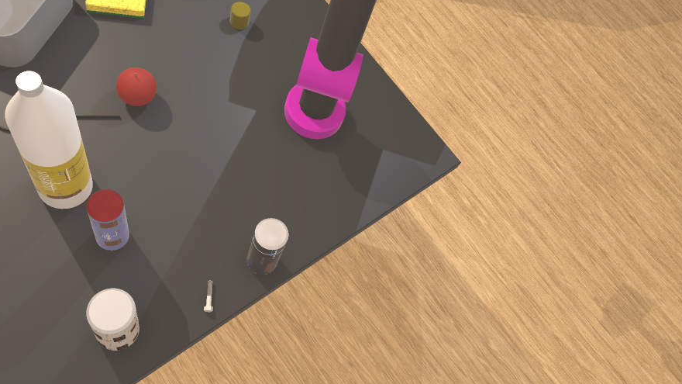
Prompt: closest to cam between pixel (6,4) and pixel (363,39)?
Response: pixel (6,4)

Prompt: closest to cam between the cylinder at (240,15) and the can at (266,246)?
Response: can

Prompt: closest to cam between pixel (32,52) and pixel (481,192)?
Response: pixel (32,52)

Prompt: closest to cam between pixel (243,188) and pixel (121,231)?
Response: pixel (121,231)

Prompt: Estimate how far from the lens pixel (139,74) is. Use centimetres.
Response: 114.1

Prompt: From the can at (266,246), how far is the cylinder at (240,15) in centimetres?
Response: 53.1

